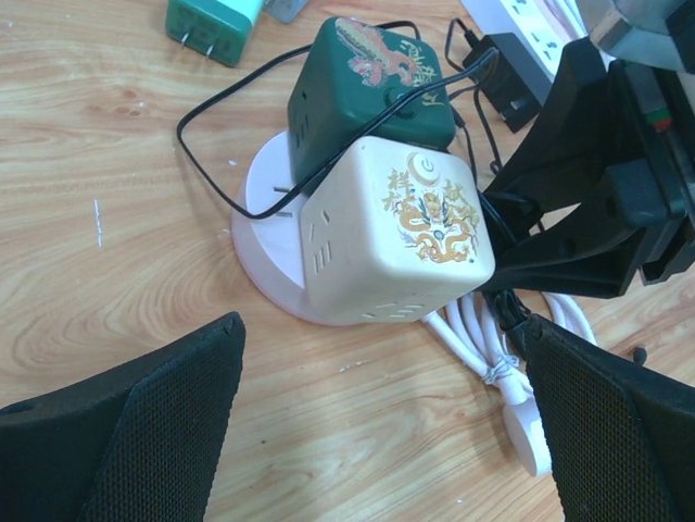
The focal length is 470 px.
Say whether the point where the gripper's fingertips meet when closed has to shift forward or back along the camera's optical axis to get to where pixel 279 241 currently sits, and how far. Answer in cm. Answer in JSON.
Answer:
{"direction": "forward", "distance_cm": 5.8}

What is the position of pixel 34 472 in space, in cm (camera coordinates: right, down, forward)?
(-4.2, 2.8, 6.6)

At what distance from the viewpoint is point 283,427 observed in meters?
0.205

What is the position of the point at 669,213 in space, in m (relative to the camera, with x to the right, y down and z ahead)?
(0.103, -0.015, 0.142)

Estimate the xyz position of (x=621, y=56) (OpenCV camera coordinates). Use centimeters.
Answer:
(6.7, -5.0, 10.9)

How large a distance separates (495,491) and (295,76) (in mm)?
262

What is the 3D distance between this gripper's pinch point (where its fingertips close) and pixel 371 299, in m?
0.025

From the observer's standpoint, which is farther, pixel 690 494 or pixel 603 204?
pixel 603 204

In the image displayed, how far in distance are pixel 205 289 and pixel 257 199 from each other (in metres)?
0.047

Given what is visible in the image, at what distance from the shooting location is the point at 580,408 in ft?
0.339

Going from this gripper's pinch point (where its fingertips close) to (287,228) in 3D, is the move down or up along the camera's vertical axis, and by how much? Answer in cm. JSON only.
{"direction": "up", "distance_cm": 3.4}

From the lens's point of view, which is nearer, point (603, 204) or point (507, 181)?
point (603, 204)

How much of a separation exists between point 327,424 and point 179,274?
94mm

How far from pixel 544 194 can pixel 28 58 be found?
9.70 inches

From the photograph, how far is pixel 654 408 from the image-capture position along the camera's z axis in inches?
2.95

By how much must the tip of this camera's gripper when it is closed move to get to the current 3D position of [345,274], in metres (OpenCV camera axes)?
(-0.011, -0.015, 0.018)

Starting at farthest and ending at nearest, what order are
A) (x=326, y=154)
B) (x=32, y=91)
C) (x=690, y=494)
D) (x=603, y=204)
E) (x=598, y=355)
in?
1. (x=32, y=91)
2. (x=326, y=154)
3. (x=603, y=204)
4. (x=598, y=355)
5. (x=690, y=494)

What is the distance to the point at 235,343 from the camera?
148 millimetres

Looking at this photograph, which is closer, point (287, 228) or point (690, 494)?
point (690, 494)

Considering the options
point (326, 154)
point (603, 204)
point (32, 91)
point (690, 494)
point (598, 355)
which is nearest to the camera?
point (690, 494)

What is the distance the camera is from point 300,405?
212mm

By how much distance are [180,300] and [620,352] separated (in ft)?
0.958

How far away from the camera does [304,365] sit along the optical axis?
0.722ft

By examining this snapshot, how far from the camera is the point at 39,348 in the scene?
0.181 metres

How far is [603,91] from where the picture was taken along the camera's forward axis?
0.161 m

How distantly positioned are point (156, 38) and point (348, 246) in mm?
182

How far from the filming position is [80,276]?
197 millimetres
